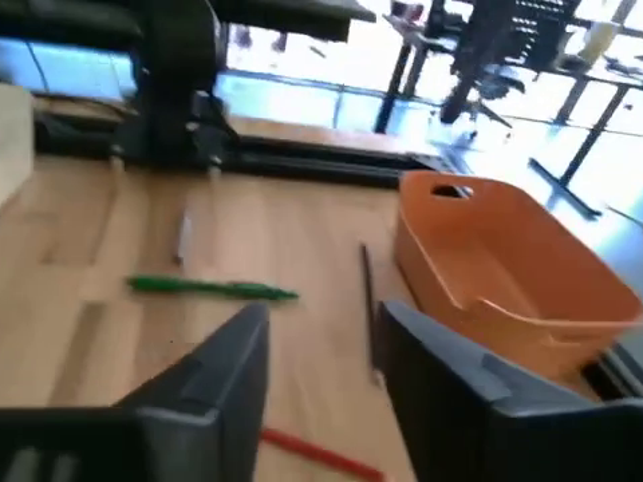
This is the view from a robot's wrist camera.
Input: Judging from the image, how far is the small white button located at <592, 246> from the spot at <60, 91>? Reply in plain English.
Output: I can't see the small white button here.
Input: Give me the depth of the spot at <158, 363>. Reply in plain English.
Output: In this image, the depth of the spot at <158, 363> is roughly 28.8 centimeters.
